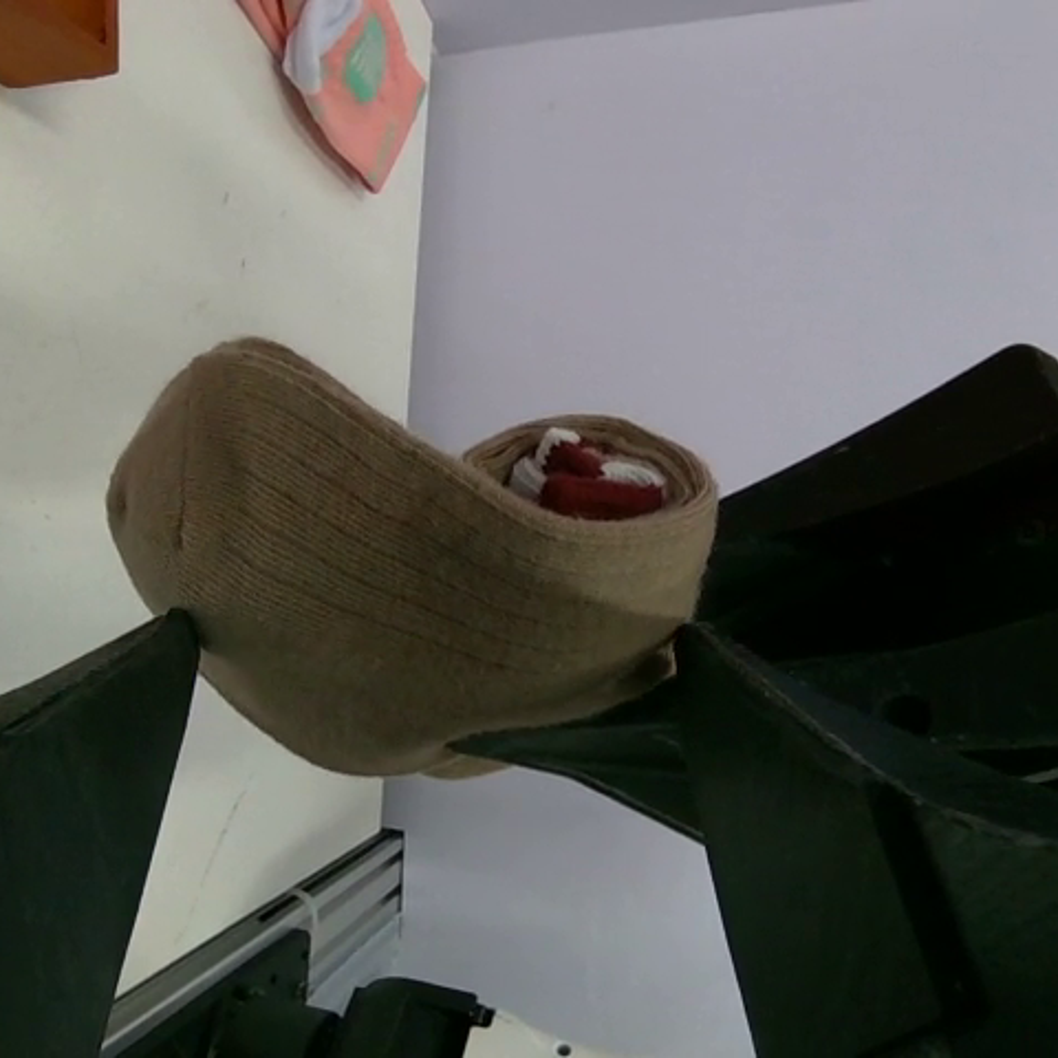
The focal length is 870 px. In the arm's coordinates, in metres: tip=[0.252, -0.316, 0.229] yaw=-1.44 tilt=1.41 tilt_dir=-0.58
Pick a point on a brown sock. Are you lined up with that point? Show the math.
Brown sock: pixel (389, 607)
Where the gripper would land, going straight down: (432, 637)
Gap right in the image ≈ -0.021 m
Gap up in the image ≈ 0.007 m
Image right, in the arm's axes = (cos(yaw), sin(yaw)) = (cos(-1.44), sin(-1.44)) = (0.130, -0.991)
Image up, in the arm's axes = (-sin(yaw), cos(yaw)) = (0.991, 0.130)
Move = gap right × image right + gap up × image up = -0.021 × (0.130, -0.991) + 0.007 × (0.991, 0.130) = (0.004, 0.022) m
Target = tip + move = (0.252, -0.316) + (0.004, 0.022) = (0.256, -0.294) m
Distance to move = √(0.004² + 0.022²) = 0.022 m
Lined up (within 0.02 m)? 0.022 ≥ 0.02, so no
